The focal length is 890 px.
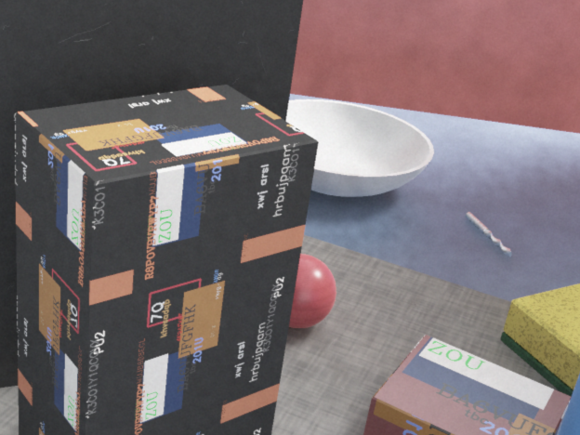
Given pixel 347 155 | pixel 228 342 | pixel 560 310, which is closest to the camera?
pixel 228 342

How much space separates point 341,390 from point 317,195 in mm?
232

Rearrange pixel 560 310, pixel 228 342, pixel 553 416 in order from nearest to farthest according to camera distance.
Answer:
pixel 228 342
pixel 553 416
pixel 560 310

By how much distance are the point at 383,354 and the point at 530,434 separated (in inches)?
4.41

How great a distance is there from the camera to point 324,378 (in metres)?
0.481

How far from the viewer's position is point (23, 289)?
348mm

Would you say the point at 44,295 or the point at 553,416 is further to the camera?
the point at 553,416

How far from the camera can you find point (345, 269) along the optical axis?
0.585m

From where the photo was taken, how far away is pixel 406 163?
71.5 centimetres

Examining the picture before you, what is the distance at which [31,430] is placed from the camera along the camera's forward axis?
376 millimetres

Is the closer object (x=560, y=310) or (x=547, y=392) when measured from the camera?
(x=547, y=392)

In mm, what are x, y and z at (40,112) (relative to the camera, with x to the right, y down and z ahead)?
(-90, -38, 322)

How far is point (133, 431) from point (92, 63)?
0.504ft

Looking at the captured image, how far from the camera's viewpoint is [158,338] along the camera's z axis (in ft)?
1.077

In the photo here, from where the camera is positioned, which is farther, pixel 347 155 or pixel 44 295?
pixel 347 155

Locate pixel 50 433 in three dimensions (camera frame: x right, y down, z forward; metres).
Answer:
(-0.096, 0.087, 0.357)

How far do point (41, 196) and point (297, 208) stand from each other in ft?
0.313

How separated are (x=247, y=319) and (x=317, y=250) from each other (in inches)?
9.86

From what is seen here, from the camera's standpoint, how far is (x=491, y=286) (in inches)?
23.37

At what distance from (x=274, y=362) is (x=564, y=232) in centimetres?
37.4

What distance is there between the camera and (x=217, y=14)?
388 mm

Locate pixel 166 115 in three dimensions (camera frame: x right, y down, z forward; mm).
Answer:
(-46, -38, 335)

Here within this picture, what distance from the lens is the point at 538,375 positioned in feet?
1.671
